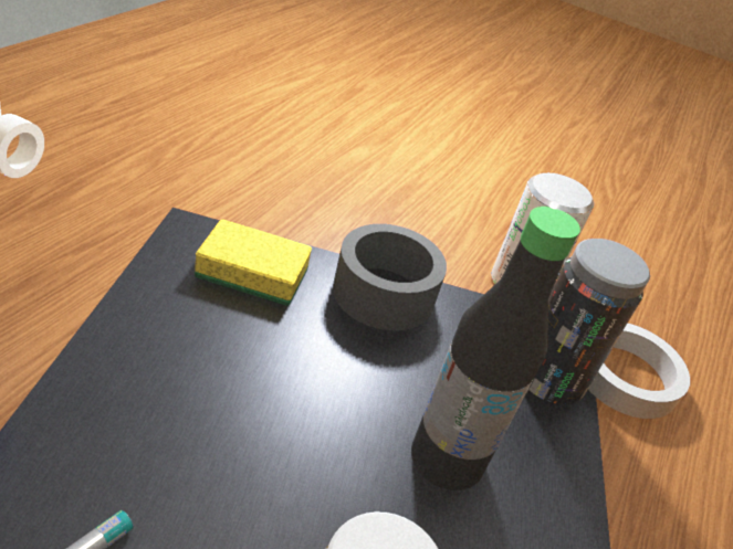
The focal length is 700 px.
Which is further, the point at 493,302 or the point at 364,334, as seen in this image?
the point at 364,334

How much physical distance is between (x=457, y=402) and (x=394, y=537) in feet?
0.480

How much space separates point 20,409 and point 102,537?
5.17 inches

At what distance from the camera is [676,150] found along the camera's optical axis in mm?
1092

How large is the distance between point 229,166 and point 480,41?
684 millimetres

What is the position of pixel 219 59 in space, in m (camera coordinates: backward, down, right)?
(-1.019, -0.314, -0.214)

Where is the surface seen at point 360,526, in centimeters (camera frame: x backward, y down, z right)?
(-34.4, 12.4, -0.3)

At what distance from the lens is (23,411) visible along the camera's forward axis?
506 mm

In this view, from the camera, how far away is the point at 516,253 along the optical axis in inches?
16.47

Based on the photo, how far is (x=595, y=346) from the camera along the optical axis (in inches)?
22.21

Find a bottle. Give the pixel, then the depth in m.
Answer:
[493,358], 0.440 m

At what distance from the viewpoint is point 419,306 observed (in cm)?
63.8

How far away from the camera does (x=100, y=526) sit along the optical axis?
0.439 metres

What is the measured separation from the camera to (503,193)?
2.901 feet

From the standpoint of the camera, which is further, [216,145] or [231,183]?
[216,145]

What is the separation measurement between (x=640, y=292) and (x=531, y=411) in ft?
0.464

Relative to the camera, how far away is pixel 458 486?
52.4 centimetres

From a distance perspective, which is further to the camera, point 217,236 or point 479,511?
point 217,236

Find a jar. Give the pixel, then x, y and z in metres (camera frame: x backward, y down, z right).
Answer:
[588, 316], at (-0.547, 0.033, 0.174)
